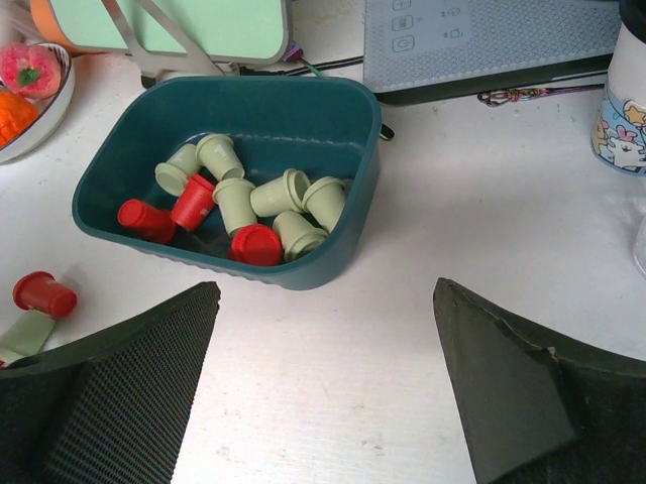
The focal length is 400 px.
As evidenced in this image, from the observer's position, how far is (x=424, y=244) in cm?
29.0

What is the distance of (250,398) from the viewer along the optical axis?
10.84 inches

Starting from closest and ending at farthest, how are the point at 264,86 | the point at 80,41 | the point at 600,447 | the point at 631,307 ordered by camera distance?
the point at 600,447, the point at 631,307, the point at 264,86, the point at 80,41

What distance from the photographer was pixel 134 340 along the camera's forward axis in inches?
3.54

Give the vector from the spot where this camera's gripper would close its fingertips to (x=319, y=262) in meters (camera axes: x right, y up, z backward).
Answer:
(0.002, 0.007, -0.094)

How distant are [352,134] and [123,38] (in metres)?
0.282

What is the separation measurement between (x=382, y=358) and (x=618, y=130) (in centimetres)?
20.8

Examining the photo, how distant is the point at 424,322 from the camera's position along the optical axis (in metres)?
0.265

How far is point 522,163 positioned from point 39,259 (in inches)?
18.13

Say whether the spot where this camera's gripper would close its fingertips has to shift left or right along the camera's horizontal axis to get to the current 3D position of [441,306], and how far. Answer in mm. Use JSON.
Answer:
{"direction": "right", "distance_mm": 47}

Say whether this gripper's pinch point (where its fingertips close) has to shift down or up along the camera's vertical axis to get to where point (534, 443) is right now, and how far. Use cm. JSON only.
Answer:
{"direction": "down", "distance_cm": 2.1}

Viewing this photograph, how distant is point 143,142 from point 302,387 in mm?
272

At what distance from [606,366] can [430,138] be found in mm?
288

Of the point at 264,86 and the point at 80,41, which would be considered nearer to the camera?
the point at 264,86

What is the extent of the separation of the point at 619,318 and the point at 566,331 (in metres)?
0.030

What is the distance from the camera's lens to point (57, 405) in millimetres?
64

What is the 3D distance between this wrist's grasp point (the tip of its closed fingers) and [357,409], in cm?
13.8

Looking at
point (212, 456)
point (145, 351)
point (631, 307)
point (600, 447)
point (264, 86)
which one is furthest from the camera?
point (264, 86)

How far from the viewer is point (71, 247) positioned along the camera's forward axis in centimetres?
39.7

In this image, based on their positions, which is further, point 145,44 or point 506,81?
point 145,44

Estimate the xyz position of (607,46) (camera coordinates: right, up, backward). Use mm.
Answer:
(188, 132, -262)

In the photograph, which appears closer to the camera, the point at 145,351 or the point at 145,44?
the point at 145,351

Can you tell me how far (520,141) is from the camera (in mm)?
305

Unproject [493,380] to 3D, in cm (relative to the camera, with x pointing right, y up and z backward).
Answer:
(4.1, -3.3, -9.7)

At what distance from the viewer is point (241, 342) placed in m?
0.296

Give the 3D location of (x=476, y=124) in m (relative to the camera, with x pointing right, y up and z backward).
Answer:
(0.124, 0.098, -0.323)

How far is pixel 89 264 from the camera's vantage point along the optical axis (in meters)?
0.378
